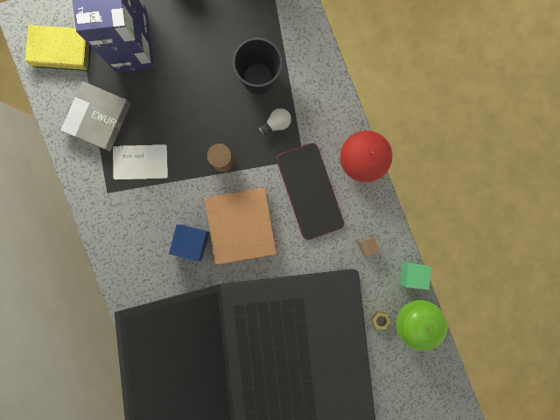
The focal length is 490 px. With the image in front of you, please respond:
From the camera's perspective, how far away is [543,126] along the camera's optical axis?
1.707 meters

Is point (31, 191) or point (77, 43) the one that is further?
point (31, 191)

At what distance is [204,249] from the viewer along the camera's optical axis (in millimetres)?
771

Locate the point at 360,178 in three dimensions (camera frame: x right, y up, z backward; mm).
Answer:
(122, 49, -740)

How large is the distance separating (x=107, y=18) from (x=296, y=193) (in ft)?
1.199

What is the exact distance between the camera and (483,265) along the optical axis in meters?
1.685

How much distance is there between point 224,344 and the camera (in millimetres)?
761

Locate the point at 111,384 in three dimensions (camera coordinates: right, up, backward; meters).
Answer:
(-0.401, -0.415, -1.158)

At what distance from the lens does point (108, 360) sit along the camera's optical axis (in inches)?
46.88

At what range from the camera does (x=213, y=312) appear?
74.5 centimetres

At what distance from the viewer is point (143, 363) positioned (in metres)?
0.616

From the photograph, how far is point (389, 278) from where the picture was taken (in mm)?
789

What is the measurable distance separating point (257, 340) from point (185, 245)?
190 mm

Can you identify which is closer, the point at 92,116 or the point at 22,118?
the point at 92,116

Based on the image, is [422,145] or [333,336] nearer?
[333,336]

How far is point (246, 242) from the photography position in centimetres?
75.7

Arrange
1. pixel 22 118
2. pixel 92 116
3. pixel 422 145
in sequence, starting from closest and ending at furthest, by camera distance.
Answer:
pixel 92 116 → pixel 22 118 → pixel 422 145

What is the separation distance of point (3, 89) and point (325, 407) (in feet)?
5.001

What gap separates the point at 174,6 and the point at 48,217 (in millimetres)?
640

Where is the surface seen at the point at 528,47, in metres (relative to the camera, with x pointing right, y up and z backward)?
(0.874, 0.572, -1.714)

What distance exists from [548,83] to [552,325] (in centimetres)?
84.7

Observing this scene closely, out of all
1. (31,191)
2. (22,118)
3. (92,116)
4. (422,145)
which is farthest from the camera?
(422,145)

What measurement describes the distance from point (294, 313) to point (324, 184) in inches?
8.33
